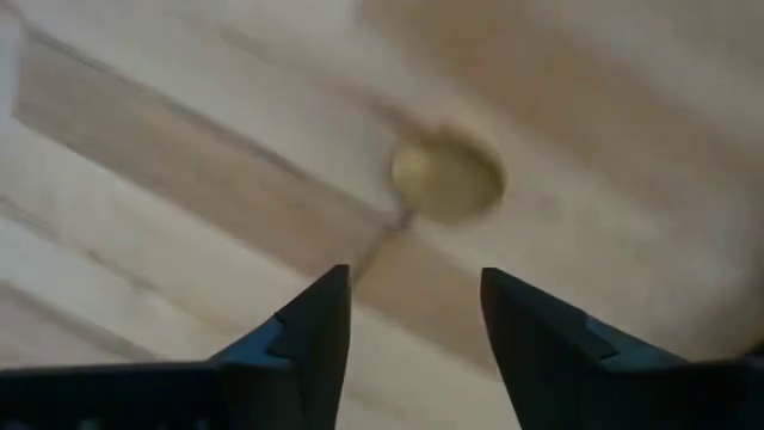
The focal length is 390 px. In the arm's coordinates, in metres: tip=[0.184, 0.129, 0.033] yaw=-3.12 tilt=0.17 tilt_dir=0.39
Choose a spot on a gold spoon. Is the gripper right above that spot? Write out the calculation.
Gold spoon: at (439, 182)
Going straight down, the gripper lands at: (436, 217)
Gap right in the picture ≈ 0.000 m
Gap up in the picture ≈ 0.014 m
Picture right, in the arm's axes = (cos(yaw), sin(yaw)) = (cos(-3.12), sin(-3.12)) = (-1.000, -0.022)
Picture up, in the arm's axes = (-sin(yaw), cos(yaw)) = (0.022, -1.000)
Move = gap right * picture right + gap up * picture up = 0.000 * (-1.000, -0.022) + 0.014 * (0.022, -1.000) = (0.000, -0.014) m
Goal = tip + move = (0.184, 0.129) + (0.000, -0.014) = (0.184, 0.115) m
Distance to move = sqrt(0.000^2 + (-0.014)^2) = 0.014 m
Lined up (within 0.02 m)? 0.014 < 0.02, so yes
